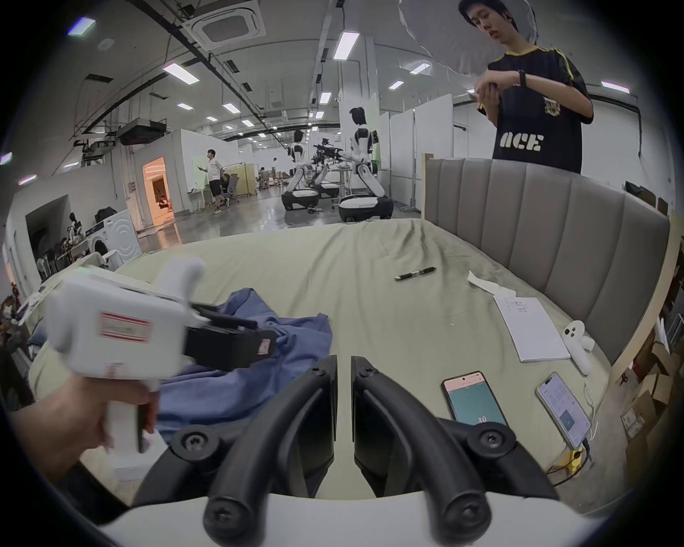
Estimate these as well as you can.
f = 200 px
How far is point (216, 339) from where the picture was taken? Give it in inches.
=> 7 inches or so.
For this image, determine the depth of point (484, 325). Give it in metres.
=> Approximately 0.35 metres.
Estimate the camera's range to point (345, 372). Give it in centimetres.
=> Its depth is about 29 centimetres.
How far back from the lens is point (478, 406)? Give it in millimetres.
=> About 204 millimetres from the camera.
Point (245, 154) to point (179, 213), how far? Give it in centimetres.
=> Close to 330 centimetres.
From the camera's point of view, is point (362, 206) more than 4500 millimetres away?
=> nope
